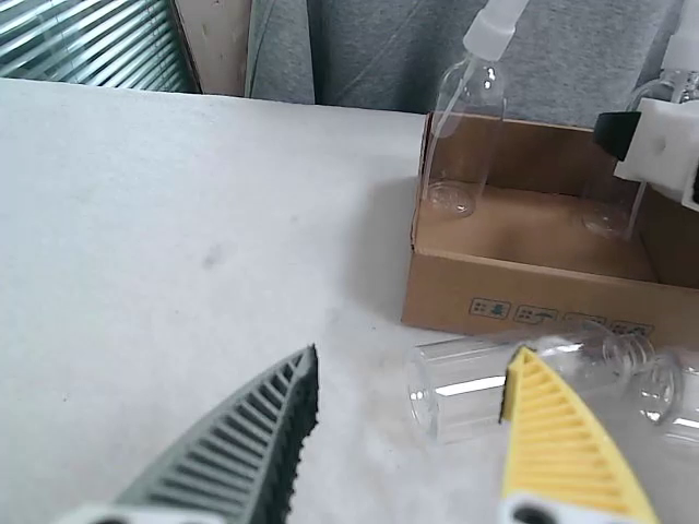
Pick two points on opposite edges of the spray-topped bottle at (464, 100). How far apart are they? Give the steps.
Actual size: about 4.5 cm
Edges: (438, 94), (503, 110)
Apparent size = sqrt((503 - 438)^2 + (110 - 94)^2) = 67 px
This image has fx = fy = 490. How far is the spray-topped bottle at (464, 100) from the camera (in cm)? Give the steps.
Distance from the camera = focal length * actual size / apparent size = 490 * 4.5 / 67 = 32.9 cm
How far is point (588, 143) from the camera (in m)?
0.37
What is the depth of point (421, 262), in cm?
25.7
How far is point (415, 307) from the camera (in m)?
0.28
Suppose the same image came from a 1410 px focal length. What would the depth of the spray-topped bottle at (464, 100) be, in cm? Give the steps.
Distance from the camera = focal length * actual size / apparent size = 1410 * 4.5 / 67 = 94.7 cm
